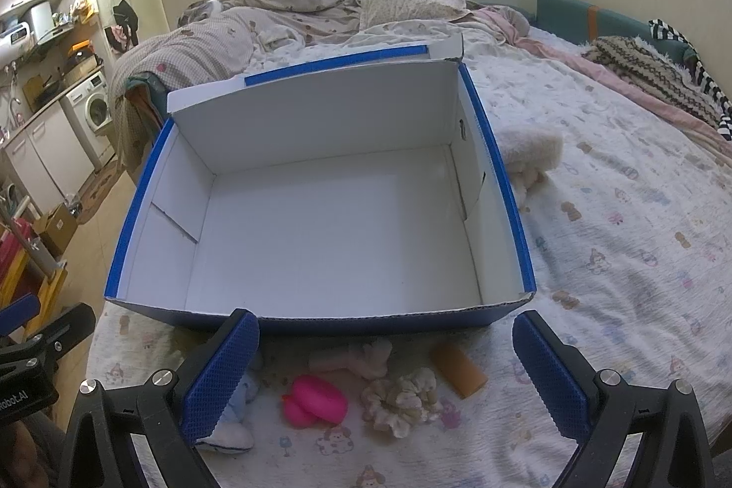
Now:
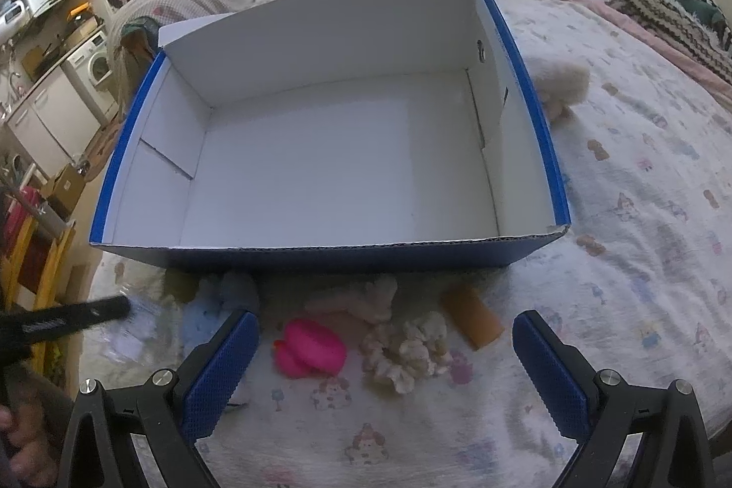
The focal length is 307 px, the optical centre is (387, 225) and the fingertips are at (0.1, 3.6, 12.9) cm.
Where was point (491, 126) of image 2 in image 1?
[471, 201]
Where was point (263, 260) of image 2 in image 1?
[273, 326]
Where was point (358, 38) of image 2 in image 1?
[351, 118]
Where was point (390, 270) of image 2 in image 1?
[385, 334]
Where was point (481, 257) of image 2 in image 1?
[464, 322]
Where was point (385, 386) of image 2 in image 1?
[384, 432]
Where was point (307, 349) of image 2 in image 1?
[311, 401]
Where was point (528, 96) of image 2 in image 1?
[501, 180]
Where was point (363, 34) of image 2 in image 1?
[355, 114]
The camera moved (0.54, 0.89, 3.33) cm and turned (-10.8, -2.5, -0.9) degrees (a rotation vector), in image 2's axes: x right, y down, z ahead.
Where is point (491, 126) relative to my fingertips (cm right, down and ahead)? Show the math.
Match in image 1: (471, 201)
Lens distortion: too large to triangulate
Depth ≈ 24.7 cm
Right of the camera ≈ 9.0 cm
Down from the camera ≈ -8.7 cm
From the fingertips = (right, down, depth) - fingertips = (9.0, -8.7, 24.7) - (0.1, 3.6, 12.9) = (8.9, -12.3, 11.8) cm
Between the fingers? no
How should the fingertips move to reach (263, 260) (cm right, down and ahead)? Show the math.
Match in image 1: (273, 326)
Lens distortion: too large to triangulate
Depth ≈ 17.7 cm
Right of the camera ≈ -7.6 cm
Down from the camera ≈ 2.1 cm
From the fingertips = (right, down, depth) - fingertips = (-7.6, 2.1, 17.7) - (0.1, 3.6, 12.9) = (-7.7, -1.5, 4.8) cm
Between the fingers? no
